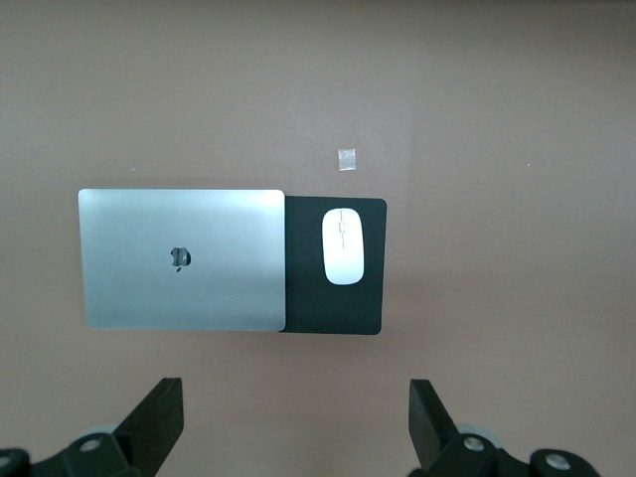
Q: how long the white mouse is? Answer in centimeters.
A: 11.2 cm
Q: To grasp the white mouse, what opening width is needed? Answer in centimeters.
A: 5.9 cm
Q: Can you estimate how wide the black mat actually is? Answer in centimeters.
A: 14.5 cm
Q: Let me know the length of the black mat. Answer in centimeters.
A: 20.5 cm
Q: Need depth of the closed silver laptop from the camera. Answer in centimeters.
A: 56.6 cm
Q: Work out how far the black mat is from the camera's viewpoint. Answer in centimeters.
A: 58.2 cm
